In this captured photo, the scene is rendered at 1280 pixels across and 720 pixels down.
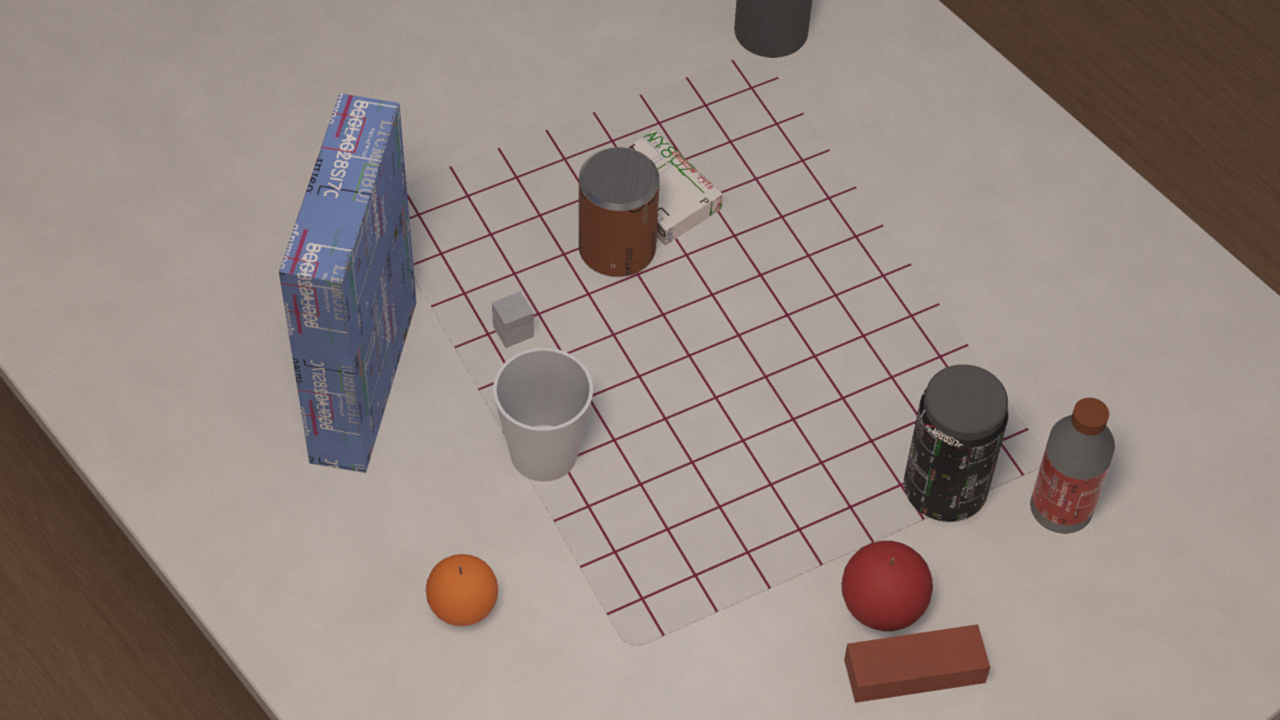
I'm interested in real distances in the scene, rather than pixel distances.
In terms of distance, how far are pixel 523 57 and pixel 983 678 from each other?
0.806 meters

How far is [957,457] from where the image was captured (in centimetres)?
210.0

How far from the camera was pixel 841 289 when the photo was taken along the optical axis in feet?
7.660

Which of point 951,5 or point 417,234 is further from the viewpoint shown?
point 951,5

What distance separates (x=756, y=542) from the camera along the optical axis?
7.140 feet

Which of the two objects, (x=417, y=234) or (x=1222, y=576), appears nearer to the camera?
(x=1222, y=576)

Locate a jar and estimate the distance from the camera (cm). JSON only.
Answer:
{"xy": [956, 443], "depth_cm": 208.6}

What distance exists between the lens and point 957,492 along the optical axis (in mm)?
2145

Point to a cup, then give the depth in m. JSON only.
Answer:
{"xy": [543, 403], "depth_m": 2.213}

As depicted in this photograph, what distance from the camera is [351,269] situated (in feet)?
6.560

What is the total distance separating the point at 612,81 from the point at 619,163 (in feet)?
0.739

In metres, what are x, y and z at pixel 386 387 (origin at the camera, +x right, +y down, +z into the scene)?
(-0.228, 0.025, 2.236)

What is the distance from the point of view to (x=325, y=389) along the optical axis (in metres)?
2.106

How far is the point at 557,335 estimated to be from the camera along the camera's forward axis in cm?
229.7

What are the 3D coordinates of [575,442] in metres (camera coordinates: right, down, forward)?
(-0.056, 0.072, 2.165)

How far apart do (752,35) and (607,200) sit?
1.071 feet

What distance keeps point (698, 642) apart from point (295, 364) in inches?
16.36

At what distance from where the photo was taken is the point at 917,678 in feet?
6.803

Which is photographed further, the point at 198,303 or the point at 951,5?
the point at 951,5
